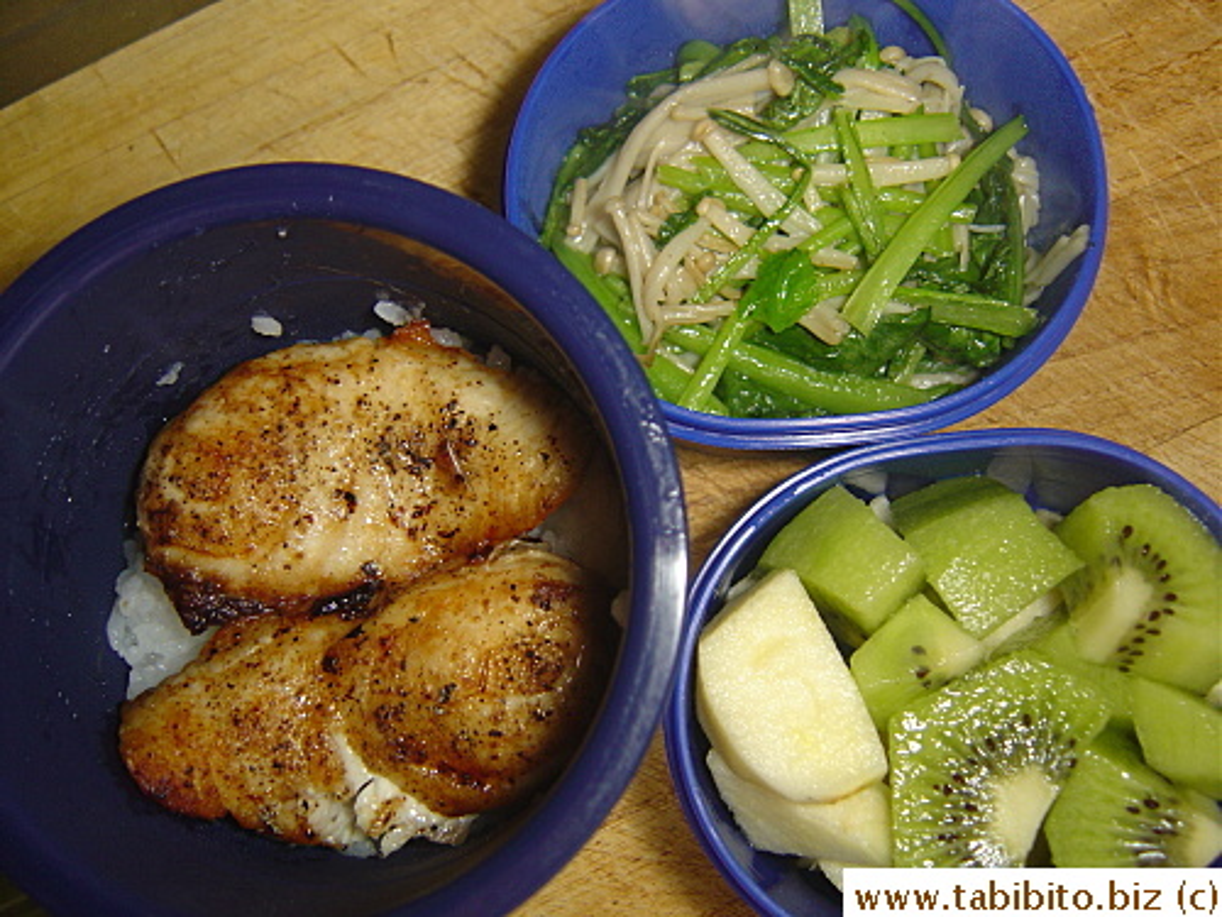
> How far is the grilled fish fillet near <384, 707> from me, looking through this camera? Round it. Write numbers in words.
thirty-one centimetres
> How far away from the viewer does the kiwi slice near <986, 761> sit? Round it. Write numbers in words.
thirty-two centimetres
> depth of the sliced fruit piece near <785, 695>
Round it. Write numbers in words.
thirty-one centimetres
> For the log: distance between the sliced fruit piece near <785, 695> and the kiwi slice near <986, 761>? Round it. Write numbers in words.
four centimetres
> Which is nearest the camera out of point <94, 412> and point <162, 55>?
point <94, 412>
> What distance is point <675, 67> from the camera at? Round it. Write numbers in words.
thirty-nine centimetres
> Please tell me the depth of point <844, 536> as seen from the camera. Round it. Write numbers in words.
thirty-two centimetres
